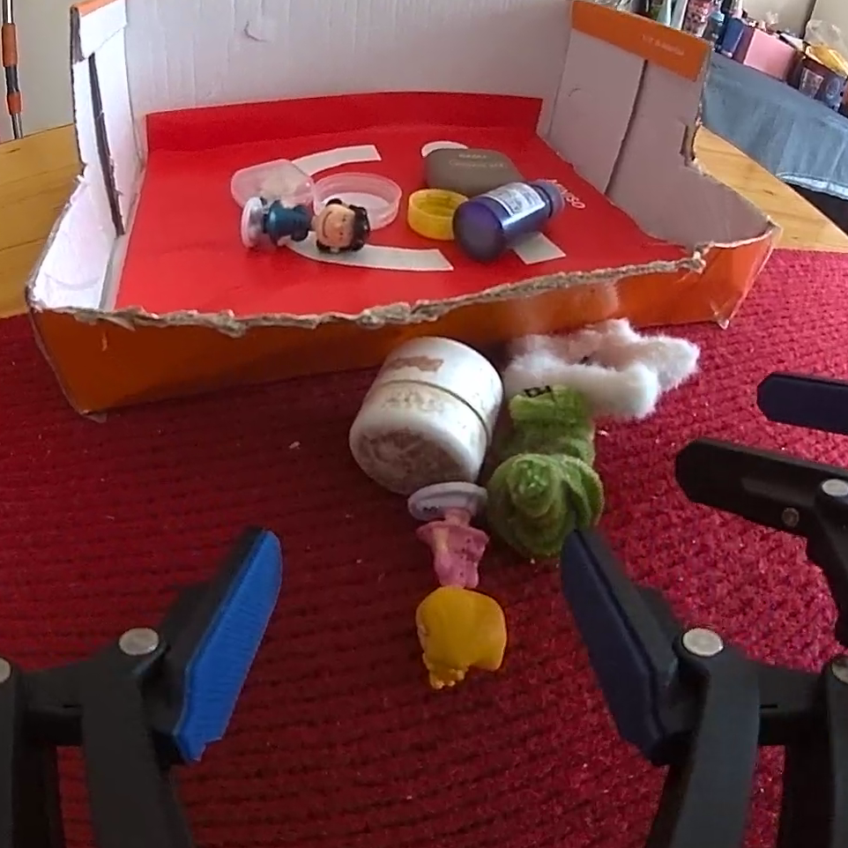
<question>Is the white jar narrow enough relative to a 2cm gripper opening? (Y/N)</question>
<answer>N</answer>
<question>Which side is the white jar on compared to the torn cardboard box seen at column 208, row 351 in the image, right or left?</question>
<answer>right</answer>
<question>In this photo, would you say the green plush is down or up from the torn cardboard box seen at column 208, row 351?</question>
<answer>down</answer>
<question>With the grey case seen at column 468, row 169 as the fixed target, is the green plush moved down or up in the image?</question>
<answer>up</answer>
